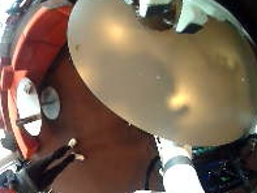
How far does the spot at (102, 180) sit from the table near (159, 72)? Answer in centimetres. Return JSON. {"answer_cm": 182.1}
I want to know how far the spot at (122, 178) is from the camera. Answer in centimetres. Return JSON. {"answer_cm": 113.2}
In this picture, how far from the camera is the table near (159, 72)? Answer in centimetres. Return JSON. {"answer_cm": 29.4}
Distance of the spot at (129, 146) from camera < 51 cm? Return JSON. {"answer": false}
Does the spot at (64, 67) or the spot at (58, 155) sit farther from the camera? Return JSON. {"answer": "spot at (64, 67)"}
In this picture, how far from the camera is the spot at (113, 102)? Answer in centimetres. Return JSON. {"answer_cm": 32.5}
